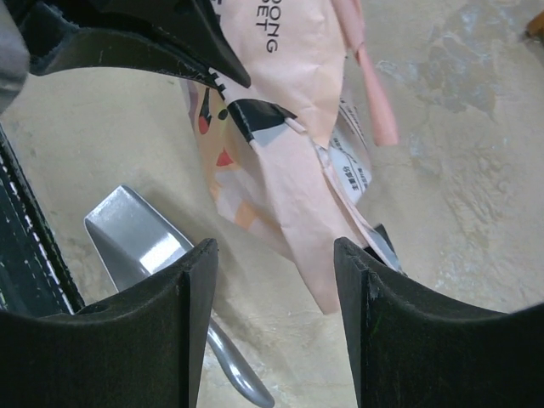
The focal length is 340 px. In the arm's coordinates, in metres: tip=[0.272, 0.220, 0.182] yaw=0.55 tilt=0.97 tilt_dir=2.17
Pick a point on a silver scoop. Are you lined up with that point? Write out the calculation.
Silver scoop: pixel (134, 240)
Going straight down, the gripper lands at: (280, 241)
Offset right in the picture ≈ -0.144 m
Offset up in the picture ≈ -0.001 m
Picture right, in the arm's axes = (cos(yaw), sin(yaw)) = (cos(0.55), sin(0.55)) = (0.853, 0.523)
Picture up, in the arm's axes = (-sin(yaw), cos(yaw)) = (-0.523, 0.853)
Move = offset right · picture right + offset up · picture up = -0.144 · (0.853, 0.523) + (-0.001) · (-0.523, 0.853) = (-0.122, -0.076) m
New position = tip + move = (0.272, 0.220) + (-0.122, -0.076) = (0.150, 0.144) m
Length of the move = √((-0.122)² + (-0.076)²) = 0.144 m
Lined up (within 0.02 m)? 0.144 ≥ 0.02, so no
